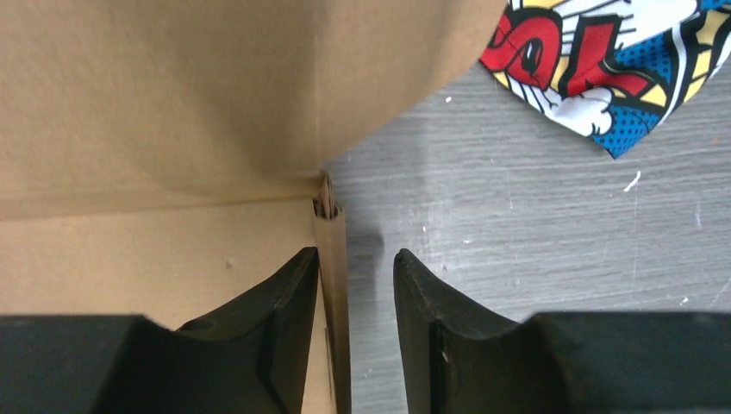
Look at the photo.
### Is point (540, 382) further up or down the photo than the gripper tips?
Down.

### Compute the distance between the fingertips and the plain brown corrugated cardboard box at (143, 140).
0.091 m.

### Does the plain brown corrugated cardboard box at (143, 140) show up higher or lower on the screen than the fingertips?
Higher.

